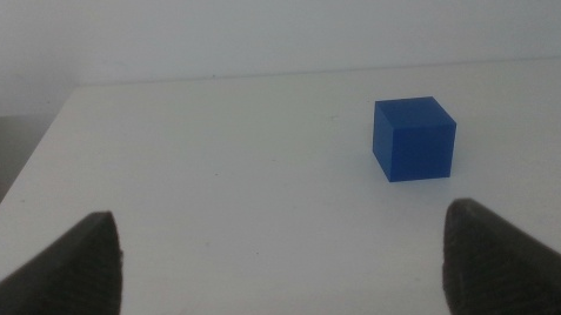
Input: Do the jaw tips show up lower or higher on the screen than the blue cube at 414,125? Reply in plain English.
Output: The jaw tips are lower in the picture.
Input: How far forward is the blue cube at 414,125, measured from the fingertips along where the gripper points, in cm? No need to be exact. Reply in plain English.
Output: Only counting the approach direction, the blue cube at 414,125 is forward of the fingertip plane by 29 cm.
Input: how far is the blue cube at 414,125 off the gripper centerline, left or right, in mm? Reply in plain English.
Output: For the fingers to line up with the blue cube at 414,125, the hand should shift 112 mm to the right.
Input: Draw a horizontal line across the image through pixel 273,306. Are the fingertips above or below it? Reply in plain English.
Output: In the image, the fingertips are above pixel 273,306.
